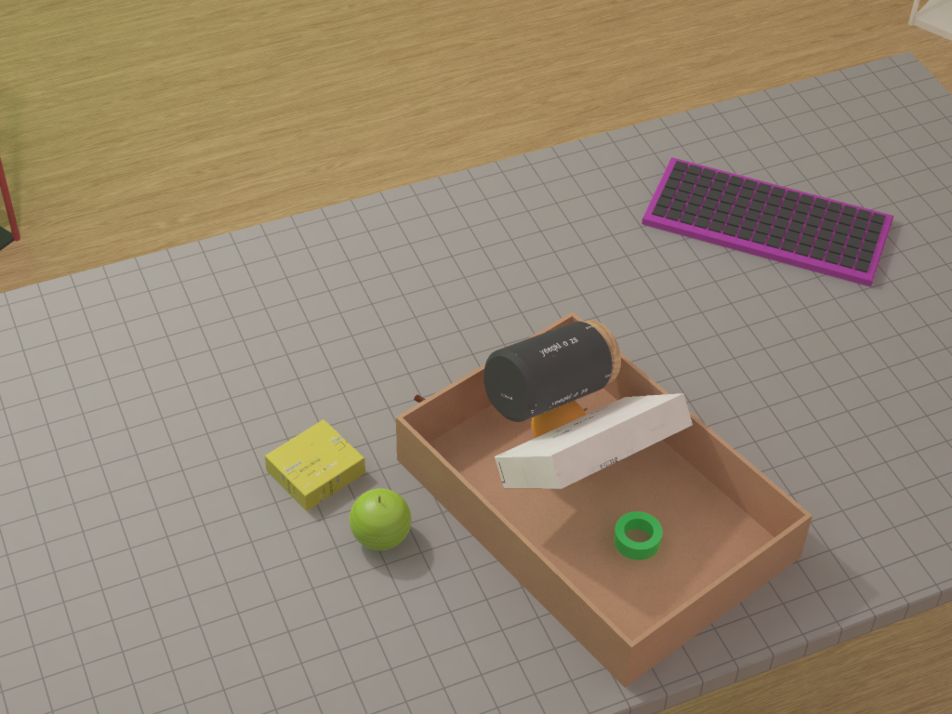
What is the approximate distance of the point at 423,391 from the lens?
196.9 centimetres

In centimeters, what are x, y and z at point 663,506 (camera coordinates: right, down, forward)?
(20.8, 16.5, 185.8)

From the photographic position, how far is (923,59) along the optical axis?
350.5 cm

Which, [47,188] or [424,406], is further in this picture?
[47,188]

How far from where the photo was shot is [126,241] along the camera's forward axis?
308.8 centimetres

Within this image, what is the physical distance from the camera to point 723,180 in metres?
2.21

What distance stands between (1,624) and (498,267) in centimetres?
75.0

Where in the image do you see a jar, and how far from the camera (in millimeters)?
[551, 369], 1798 millimeters

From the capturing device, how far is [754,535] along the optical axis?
1.83 metres

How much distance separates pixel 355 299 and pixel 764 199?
553 mm

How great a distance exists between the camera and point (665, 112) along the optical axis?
11.059 ft

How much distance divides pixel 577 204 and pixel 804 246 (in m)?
0.30

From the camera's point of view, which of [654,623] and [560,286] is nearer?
[654,623]

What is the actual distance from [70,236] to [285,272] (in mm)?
1124

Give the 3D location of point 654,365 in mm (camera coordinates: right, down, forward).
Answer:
(213, 11, 2004)

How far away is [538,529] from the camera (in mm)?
1833

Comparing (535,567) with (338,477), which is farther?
(338,477)

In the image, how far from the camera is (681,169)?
7.282 feet
